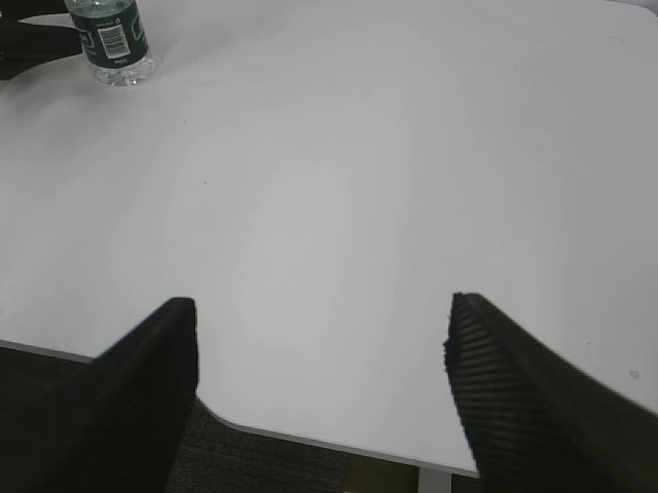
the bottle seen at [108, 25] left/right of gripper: left
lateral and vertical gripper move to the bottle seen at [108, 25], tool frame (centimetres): left 18 / up 5
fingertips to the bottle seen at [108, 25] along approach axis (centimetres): 37
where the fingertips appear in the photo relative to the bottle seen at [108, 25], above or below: below
